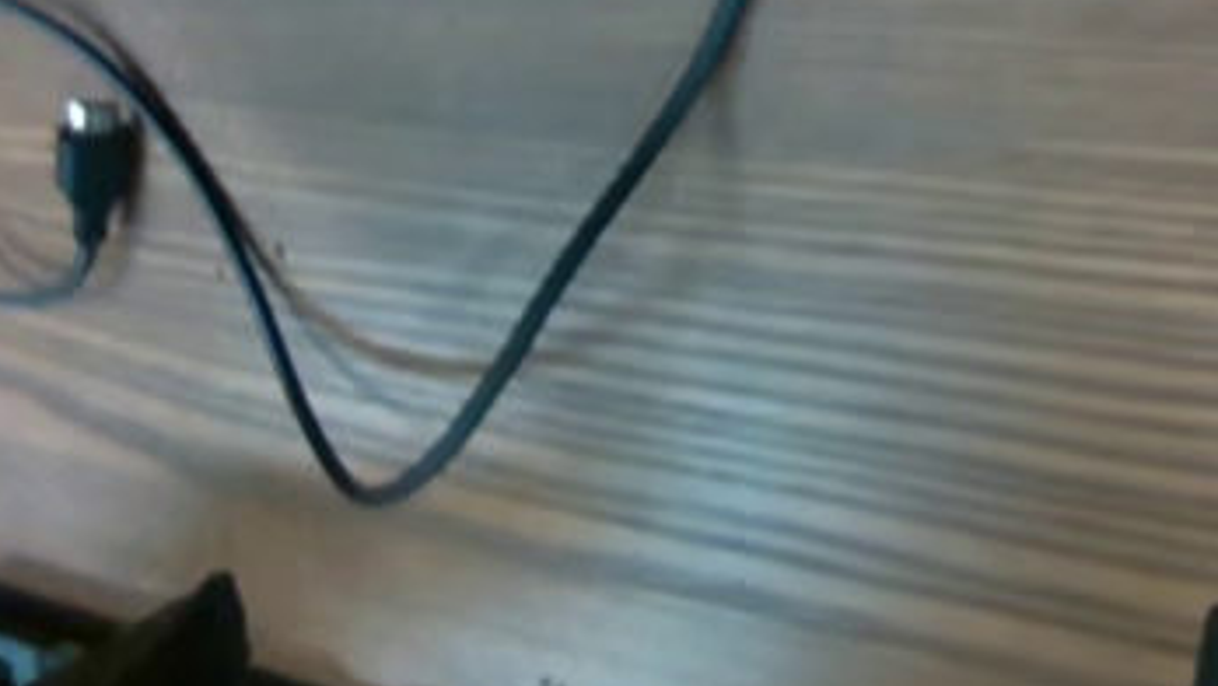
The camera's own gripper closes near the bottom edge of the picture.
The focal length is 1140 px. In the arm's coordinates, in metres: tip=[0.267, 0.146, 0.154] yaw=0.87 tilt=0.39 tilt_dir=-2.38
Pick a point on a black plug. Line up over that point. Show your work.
Black plug: at (96, 145)
Where the gripper would land: (1040, 125)
Error right in the image ≈ -0.284 m
Error up in the image ≈ -0.037 m
Image right, in the arm's axes = (cos(yaw), sin(yaw)) = (cos(0.87), sin(0.87)) = (0.645, 0.764)
Image up, in the arm's axes = (-sin(yaw), cos(yaw)) = (-0.764, 0.645)
Move = error right × image right + error up × image up = -0.284 × (0.645, 0.764) + (-0.037) × (-0.764, 0.645) = (-0.155, -0.241) m
New position = tip + move = (0.267, 0.146) + (-0.155, -0.241) = (0.112, -0.095) m
Distance to move = √((-0.155)² + (-0.241)²) = 0.287 m
Lined up before moving (within 0.02 m)? 0.287 ≥ 0.02, so no
